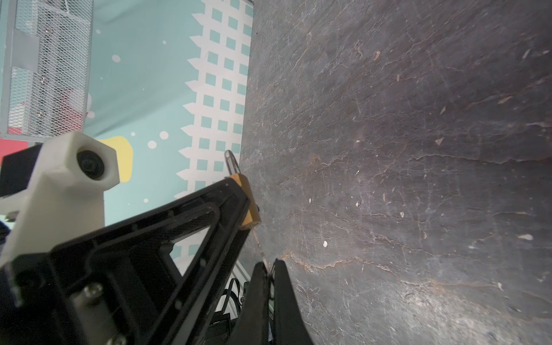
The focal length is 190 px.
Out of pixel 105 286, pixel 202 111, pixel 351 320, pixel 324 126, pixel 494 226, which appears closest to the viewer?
pixel 105 286

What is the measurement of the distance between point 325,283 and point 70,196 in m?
0.268

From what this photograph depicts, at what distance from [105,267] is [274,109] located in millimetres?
364

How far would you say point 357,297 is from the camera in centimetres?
21.4

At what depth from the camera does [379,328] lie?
0.191m

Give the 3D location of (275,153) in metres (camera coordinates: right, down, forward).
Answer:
(0.009, -0.021, 0.385)

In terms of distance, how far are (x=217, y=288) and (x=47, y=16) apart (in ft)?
1.984

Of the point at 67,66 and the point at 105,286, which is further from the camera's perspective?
the point at 67,66

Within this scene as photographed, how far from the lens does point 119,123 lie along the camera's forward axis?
47.6cm

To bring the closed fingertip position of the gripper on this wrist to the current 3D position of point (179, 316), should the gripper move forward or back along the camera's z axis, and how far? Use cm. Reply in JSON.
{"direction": "back", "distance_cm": 2.3}

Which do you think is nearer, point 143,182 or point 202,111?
point 143,182

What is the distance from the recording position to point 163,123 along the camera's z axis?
1.717 ft

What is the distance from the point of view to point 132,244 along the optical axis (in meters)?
0.089

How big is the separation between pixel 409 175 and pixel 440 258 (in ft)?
0.216

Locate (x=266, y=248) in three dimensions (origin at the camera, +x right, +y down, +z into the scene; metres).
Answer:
(-0.009, 0.156, 0.386)

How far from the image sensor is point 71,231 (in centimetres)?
11.0

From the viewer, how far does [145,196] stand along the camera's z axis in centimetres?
51.2

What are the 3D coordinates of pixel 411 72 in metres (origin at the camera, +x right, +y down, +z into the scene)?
(0.134, -0.083, 0.184)

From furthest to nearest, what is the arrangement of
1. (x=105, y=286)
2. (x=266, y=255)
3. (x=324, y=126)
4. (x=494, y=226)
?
(x=266, y=255) > (x=324, y=126) > (x=494, y=226) > (x=105, y=286)

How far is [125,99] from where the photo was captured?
48.0 centimetres

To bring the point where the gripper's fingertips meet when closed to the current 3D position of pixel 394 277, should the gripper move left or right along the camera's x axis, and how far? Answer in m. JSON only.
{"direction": "right", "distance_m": 0.118}

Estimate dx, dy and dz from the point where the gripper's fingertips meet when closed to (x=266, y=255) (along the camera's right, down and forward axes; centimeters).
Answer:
(-0.8, 11.7, 29.0)

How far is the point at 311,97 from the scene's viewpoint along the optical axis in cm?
30.7

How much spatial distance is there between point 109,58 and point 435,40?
0.619 metres

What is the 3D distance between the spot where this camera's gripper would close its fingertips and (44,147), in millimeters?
145

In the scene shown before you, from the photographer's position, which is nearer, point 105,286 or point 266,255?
point 105,286
